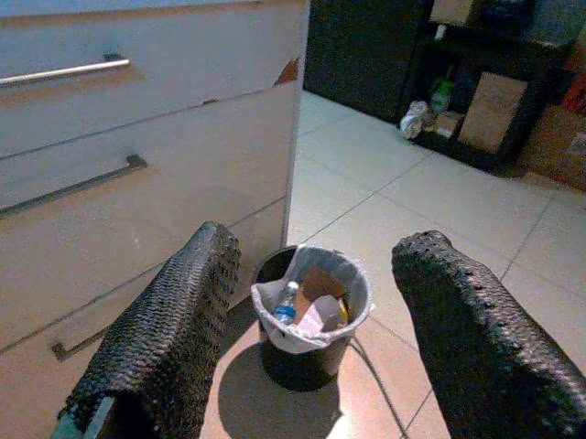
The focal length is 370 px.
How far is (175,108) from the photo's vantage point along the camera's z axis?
1.637 ft

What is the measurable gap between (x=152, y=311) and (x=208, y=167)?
1.818ft

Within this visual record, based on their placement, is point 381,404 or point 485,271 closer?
point 485,271

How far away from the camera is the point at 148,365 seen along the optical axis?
5.7 centimetres

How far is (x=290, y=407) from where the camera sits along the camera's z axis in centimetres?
80.9

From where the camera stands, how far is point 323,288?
82.6cm

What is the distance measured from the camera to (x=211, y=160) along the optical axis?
595 millimetres

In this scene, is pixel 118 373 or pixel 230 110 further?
pixel 230 110

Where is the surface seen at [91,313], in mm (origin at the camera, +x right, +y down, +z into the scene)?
(-311, 155, 568)

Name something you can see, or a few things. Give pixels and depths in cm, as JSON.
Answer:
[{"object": "bin", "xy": [311, 306], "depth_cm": 82.2}]

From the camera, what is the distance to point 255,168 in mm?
692

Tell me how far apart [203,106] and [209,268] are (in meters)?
0.496

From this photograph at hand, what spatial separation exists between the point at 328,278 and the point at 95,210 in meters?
0.499

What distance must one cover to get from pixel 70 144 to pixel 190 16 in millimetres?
211

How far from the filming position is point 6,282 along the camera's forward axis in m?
0.448

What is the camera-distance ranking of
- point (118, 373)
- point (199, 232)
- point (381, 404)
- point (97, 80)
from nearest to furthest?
point (118, 373), point (199, 232), point (97, 80), point (381, 404)

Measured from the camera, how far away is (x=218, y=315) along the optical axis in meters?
0.081

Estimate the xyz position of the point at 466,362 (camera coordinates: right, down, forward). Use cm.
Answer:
(3.2, 2.8, 6.7)
